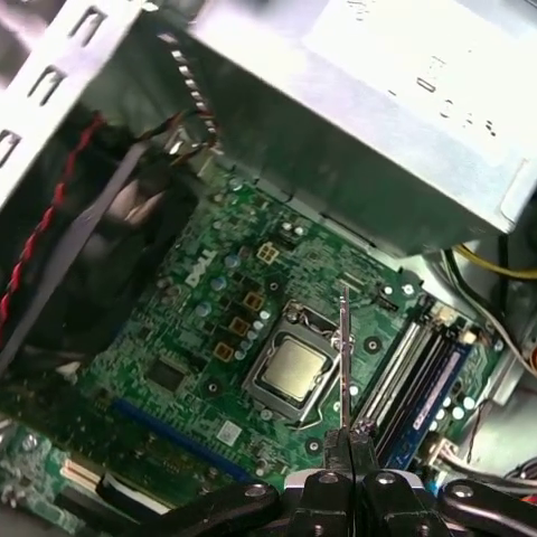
- breadth of the processor socket at (293,369): 1.9 inches
- the green motherboard at (167,413) distance from viewpoint: 11.0 inches
